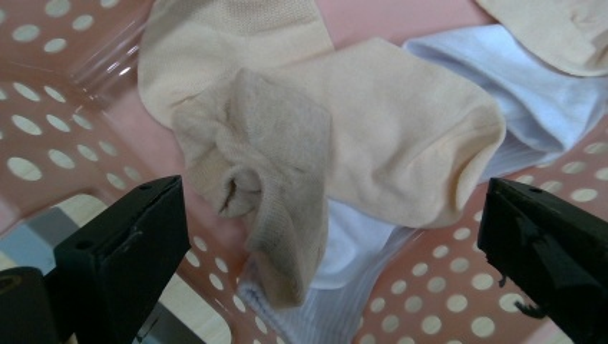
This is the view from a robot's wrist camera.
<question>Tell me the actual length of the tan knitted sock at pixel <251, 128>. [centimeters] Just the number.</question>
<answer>9.3</answer>
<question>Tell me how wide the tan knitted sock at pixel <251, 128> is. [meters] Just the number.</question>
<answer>0.061</answer>
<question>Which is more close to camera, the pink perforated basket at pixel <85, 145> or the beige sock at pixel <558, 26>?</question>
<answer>pink perforated basket</answer>
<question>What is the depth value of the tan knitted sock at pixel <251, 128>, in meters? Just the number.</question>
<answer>0.131</answer>
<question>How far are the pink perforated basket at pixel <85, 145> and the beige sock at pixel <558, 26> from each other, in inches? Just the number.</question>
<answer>9.7</answer>
